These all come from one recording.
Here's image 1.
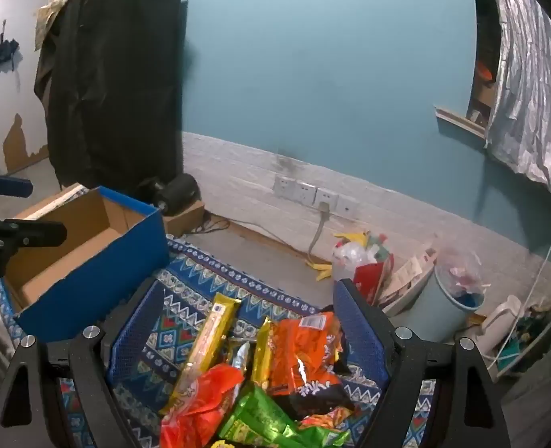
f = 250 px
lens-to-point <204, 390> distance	20.6cm
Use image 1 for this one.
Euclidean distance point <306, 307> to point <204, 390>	23.0cm
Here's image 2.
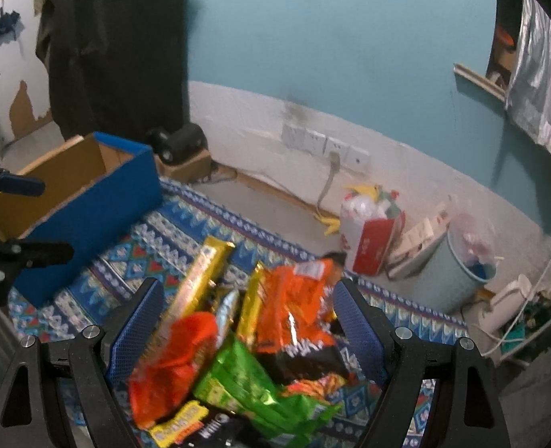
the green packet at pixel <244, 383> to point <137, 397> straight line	10.3cm
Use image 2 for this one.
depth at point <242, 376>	19.0cm
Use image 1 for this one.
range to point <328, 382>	24.1cm
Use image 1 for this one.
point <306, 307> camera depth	39.8cm
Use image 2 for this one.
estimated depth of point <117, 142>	38.2cm
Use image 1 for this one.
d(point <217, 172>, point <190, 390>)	97.4cm
